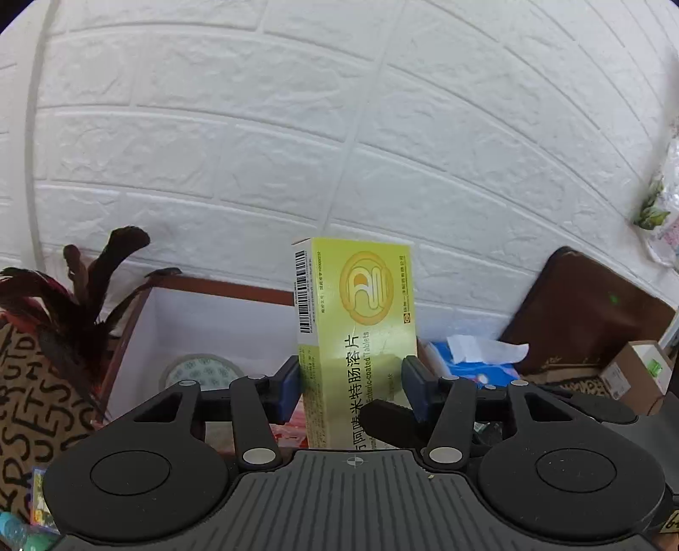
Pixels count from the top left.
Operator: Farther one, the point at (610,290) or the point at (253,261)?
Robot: The point at (610,290).
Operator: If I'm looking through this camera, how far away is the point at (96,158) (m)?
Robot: Roughly 0.198 meters.
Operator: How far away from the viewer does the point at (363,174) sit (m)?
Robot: Roughly 0.273 meters.
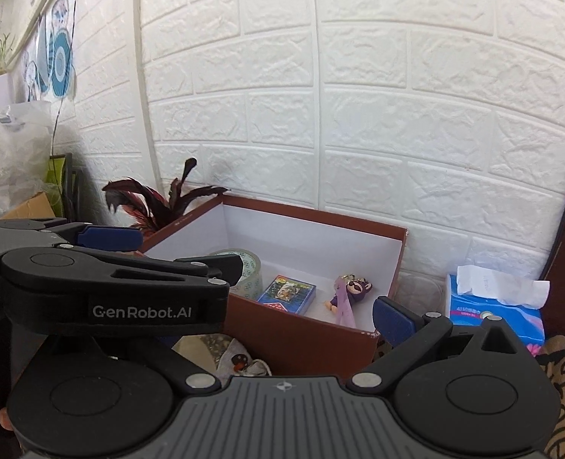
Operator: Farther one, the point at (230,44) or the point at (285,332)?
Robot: The point at (230,44).
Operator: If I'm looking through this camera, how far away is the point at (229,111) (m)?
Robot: Roughly 0.367 meters.
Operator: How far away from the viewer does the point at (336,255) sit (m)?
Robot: Roughly 0.389 meters.
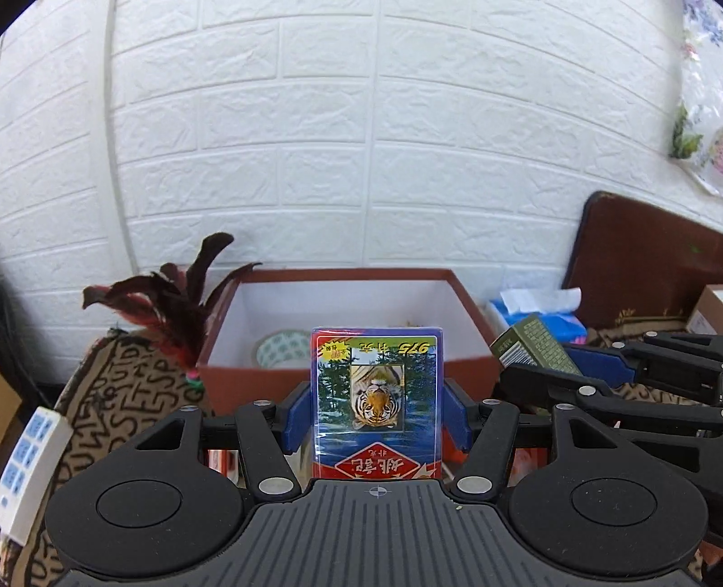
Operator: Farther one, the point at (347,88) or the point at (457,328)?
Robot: The point at (457,328).
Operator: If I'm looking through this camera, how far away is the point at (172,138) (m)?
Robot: Roughly 0.305 meters.
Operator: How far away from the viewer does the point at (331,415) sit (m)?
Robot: Roughly 0.132 meters.
